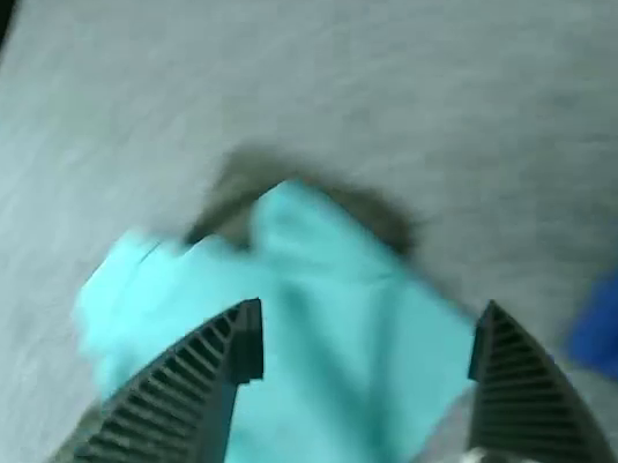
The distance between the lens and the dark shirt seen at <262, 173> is 330 mm.
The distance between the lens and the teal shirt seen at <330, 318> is 303 mm.
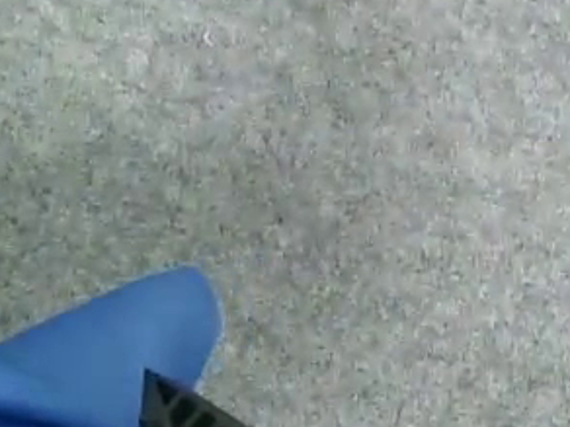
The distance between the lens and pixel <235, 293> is 303 mm.
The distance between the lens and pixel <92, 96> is 277 mm.
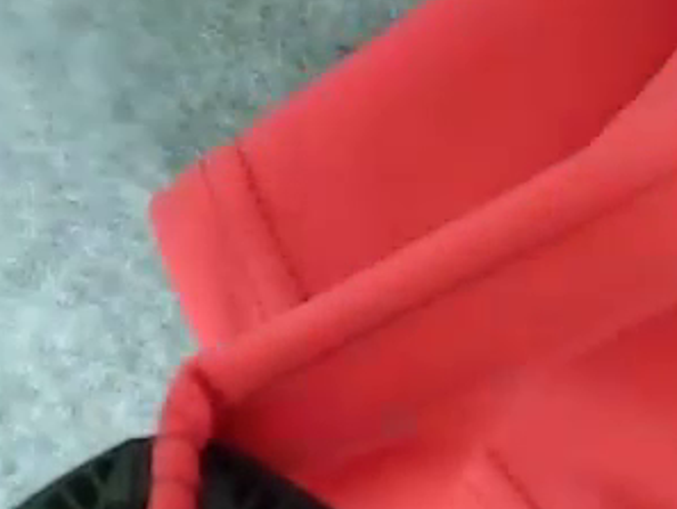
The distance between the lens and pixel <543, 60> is 153 mm.
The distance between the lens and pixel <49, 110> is 160 mm.
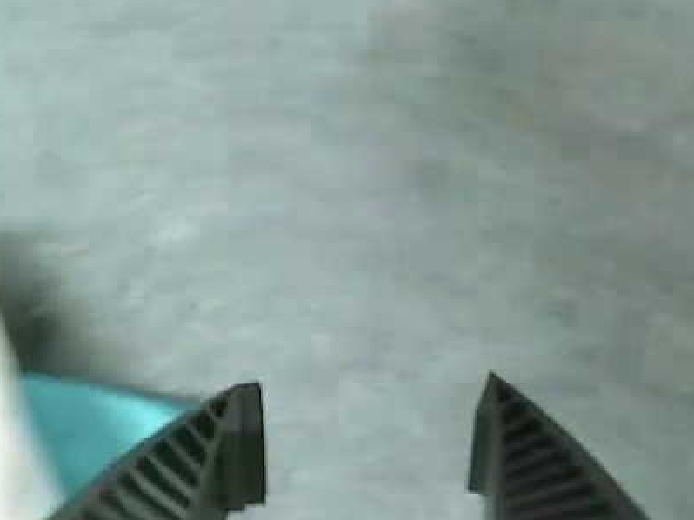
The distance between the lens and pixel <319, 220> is 257 mm.
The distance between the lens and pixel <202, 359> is 260 mm.
